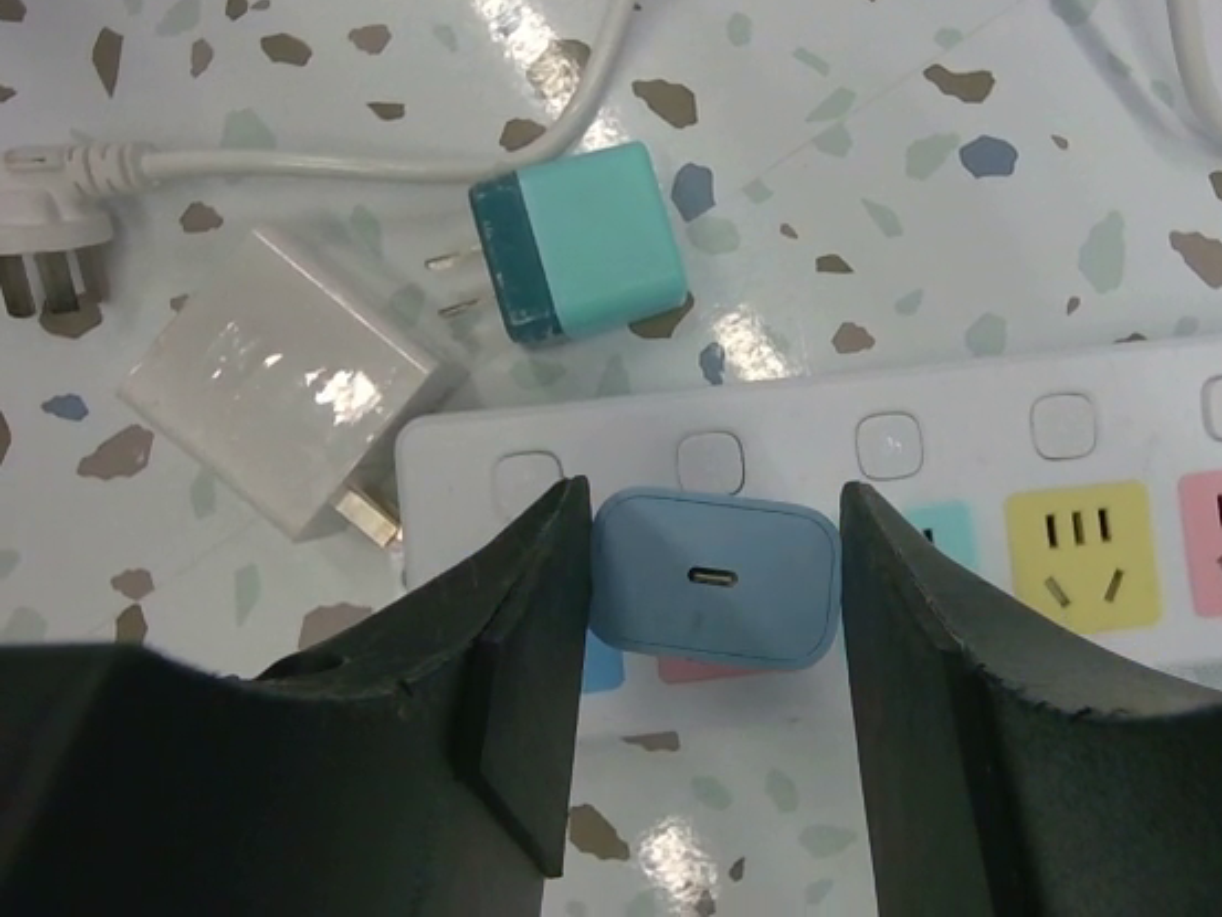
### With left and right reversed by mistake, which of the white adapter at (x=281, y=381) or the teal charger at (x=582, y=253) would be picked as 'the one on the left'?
the teal charger

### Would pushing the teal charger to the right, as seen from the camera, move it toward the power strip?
yes

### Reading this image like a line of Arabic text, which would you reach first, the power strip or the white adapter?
the power strip

